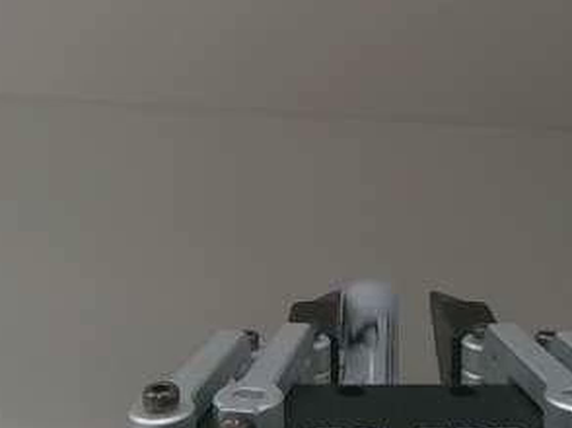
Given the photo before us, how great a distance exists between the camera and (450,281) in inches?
15.27

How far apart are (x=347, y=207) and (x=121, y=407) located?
0.519ft

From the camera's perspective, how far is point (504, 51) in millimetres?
290

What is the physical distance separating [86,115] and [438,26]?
24.0 cm

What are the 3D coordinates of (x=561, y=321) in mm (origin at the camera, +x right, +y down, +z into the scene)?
(136, 53, 372)

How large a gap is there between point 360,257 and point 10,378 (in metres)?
0.200

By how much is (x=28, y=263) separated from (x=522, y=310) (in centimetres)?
26.8

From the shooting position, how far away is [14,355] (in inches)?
17.05

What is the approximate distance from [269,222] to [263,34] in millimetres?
131

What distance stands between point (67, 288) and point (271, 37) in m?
0.202

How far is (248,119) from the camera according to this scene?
1.384 feet

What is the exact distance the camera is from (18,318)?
436mm

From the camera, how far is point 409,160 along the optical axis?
1.312 ft

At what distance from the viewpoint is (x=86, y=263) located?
1.417 ft

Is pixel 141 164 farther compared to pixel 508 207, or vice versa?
pixel 141 164

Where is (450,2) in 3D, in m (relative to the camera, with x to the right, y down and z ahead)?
(0.057, -0.073, 0.254)

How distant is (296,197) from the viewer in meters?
0.411

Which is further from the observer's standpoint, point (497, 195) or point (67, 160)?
point (67, 160)

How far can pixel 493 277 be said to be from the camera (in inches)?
15.06

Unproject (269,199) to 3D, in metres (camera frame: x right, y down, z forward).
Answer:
(-0.008, -0.008, 0.414)

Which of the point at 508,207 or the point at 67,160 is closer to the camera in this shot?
the point at 508,207
